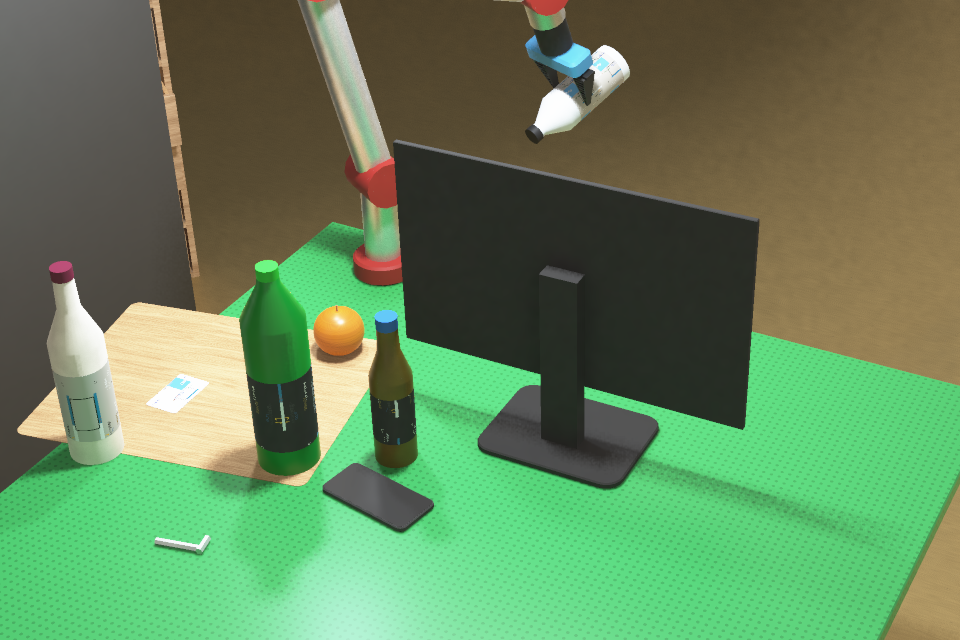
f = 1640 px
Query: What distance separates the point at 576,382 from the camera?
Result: 7.2 feet
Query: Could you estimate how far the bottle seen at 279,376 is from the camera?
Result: 7.1 feet
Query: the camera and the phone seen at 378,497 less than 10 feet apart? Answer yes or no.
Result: Yes
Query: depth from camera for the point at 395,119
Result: 15.2 feet
